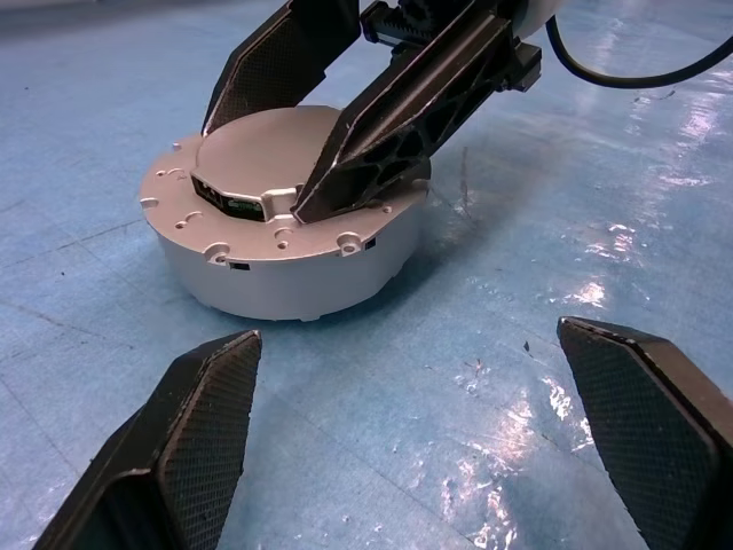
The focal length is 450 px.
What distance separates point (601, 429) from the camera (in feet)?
0.283

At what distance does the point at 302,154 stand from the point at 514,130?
0.508 feet

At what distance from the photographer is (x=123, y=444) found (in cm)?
6.3

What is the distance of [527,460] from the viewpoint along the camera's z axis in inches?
4.71

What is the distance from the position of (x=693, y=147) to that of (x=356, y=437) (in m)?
0.246

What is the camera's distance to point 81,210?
18.6 cm

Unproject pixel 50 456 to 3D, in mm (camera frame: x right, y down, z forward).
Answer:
(-82, 46, 116)

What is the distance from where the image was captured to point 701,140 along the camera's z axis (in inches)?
9.84

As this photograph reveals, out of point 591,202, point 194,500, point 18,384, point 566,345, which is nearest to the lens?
point 194,500

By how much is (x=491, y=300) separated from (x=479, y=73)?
75 mm

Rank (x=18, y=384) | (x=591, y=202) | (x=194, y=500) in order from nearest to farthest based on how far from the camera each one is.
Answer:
(x=194, y=500) < (x=18, y=384) < (x=591, y=202)

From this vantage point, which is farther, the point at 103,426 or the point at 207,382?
the point at 103,426

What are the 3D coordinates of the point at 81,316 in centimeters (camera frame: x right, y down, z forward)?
(-9.3, 1.3, 14.7)

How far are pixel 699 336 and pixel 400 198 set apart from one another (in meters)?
0.112

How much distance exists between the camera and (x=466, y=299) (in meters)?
0.158

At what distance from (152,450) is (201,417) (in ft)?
0.035

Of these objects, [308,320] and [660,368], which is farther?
[308,320]

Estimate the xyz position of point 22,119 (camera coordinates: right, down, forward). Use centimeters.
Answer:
(-18.2, -8.4, 23.6)

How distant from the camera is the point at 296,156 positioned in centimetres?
13.3

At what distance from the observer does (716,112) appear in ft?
0.911

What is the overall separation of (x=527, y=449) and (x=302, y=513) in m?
0.061

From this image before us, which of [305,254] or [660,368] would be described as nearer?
[660,368]

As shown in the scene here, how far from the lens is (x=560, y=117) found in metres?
0.258
